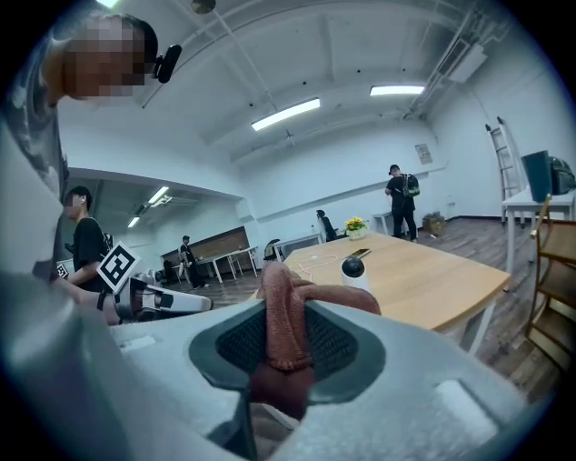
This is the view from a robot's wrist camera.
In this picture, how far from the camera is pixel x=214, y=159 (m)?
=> ~2.661 m.
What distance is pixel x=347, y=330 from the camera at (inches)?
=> ~2.5 in.
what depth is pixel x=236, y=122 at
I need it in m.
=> ~2.260 m.
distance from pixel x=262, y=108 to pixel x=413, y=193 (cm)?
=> ~323.4 cm.
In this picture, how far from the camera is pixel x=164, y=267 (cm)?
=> ~474.2 cm.
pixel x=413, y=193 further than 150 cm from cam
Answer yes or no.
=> Yes.
